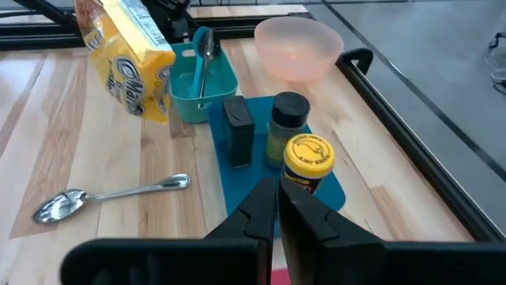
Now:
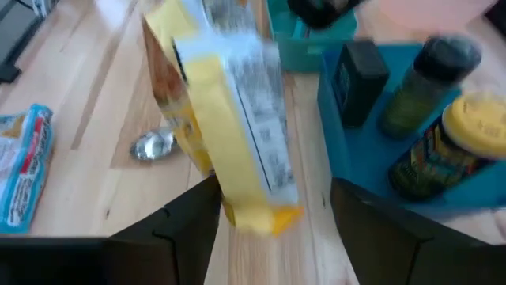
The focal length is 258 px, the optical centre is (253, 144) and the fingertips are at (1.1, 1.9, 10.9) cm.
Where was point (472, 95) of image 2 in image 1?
[300, 136]
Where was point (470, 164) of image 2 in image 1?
[308, 184]
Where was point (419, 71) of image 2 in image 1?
[274, 119]
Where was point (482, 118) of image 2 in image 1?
[303, 153]
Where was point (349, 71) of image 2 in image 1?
[227, 122]
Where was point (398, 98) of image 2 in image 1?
[269, 138]
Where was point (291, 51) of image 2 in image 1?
[187, 108]
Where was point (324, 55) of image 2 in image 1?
[209, 111]
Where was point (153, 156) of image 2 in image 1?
[60, 217]
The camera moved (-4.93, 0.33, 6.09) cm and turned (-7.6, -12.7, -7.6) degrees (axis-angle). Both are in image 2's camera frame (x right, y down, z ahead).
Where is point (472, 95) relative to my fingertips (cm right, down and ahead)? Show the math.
In image 1: (300, 136)
Lens distortion: small
Without the rotation = (300, 136) rotated by (7.6, 12.7, 7.6) degrees = (367, 110)
Shift in x = 367 − 472 = -105 px
Pixels from centre = 367 − 253 = 114 px
Depth = (focal length × move right − pixels from centre × move ahead) / shift = (258 × (-4.93) − 114 × 6.09) / (-105) = (-1271.94 − 694.26) / (-105) = -1966.2 / (-105) = 18.7 cm
Right of the camera = (x − centre x) × depth / focal length = (472 − 253) × 18.7 / 258 = 15.9 cm
Down from the camera = (y − centre y) × depth / focal length = (95 − 144) × 18.7 / 258 = -3.6 cm
Offset = (right, down, depth) − fingertips = (15.9, -3.6, 18.7) − (1.1, 1.9, 10.9) = (14.8, -5.5, 7.8) cm
Is that point where the fingertips would close? no
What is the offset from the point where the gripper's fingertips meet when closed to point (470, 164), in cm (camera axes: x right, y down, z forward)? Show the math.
In image 1: (308, 184)
Lens distortion: small
Without the rotation = (308, 184) rotated by (7.6, 12.7, 7.6) degrees = (366, 162)
Shift in x = 366 − 470 = -104 px
Pixels from centre = 366 − 253 = 113 px
Depth = (focal length × move right − pixels from centre × move ahead) / shift = (258 × (-4.93) − 113 × 6.09) / (-104) = (-1271.94 − 688.17) / (-104) = -1960.11 / (-104) = 18.8 cm
Right of the camera ≈ 16.0 cm
Down from the camera ≈ 1.5 cm
Offset = (right, down, depth) − fingertips = (16.0, 1.5, 18.8) − (1.1, 1.9, 10.9) = (14.9, -0.4, 7.9) cm
Is that point where the fingertips would close? no
